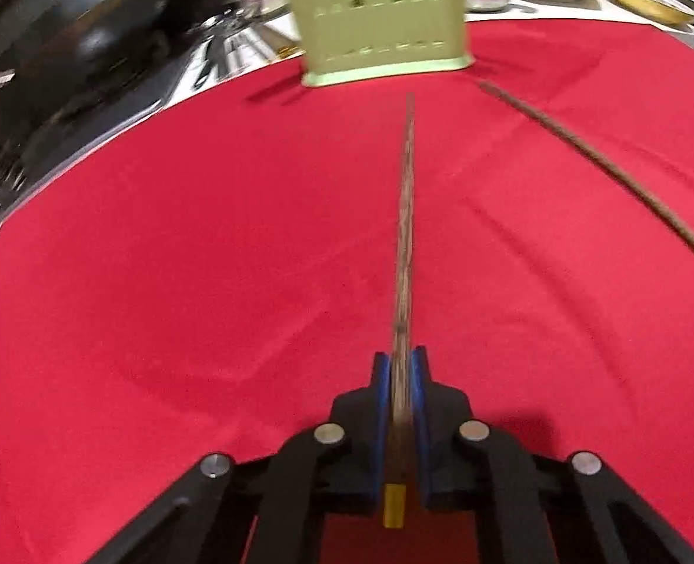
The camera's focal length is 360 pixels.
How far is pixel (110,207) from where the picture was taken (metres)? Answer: From the lens, pixel (110,207) is about 0.243 m away.
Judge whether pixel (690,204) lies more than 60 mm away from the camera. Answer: Yep
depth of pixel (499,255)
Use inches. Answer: Pixel (499,255) sits 5.8 in from the camera.
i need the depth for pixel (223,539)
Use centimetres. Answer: The estimated depth of pixel (223,539) from the camera is 5.5 cm.
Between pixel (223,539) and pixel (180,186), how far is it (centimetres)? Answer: A string stretched from pixel (180,186) to pixel (223,539) would measure 22.9 cm.
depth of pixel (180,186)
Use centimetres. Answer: The camera is separated from pixel (180,186) by 23.0 cm.
